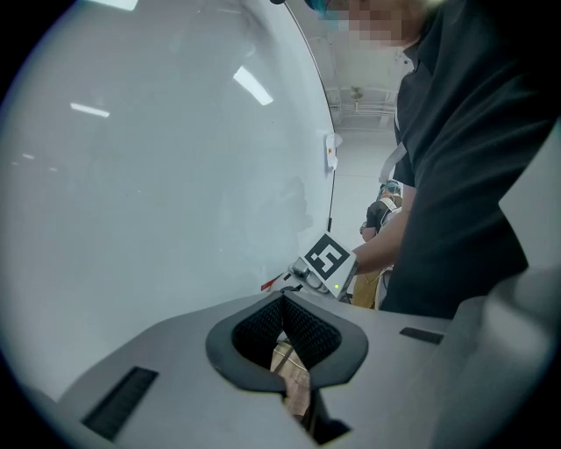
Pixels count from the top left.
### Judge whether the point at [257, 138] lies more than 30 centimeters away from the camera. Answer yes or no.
No.

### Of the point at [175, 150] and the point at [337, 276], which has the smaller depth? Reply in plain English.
Between the point at [175, 150] and the point at [337, 276], the one more in the foreground is the point at [175, 150].

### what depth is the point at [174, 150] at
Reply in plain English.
The point at [174, 150] sits 7.8 centimeters from the camera.

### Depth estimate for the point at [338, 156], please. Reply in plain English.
Along the camera's viewing axis, the point at [338, 156] is 209.0 centimeters out.

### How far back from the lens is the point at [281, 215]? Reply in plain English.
The point at [281, 215] is at a depth of 25.6 centimeters.

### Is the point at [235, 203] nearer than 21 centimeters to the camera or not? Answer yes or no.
Yes.

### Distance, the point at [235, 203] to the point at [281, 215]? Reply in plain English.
The distance from the point at [235, 203] to the point at [281, 215] is 12.2 centimeters.

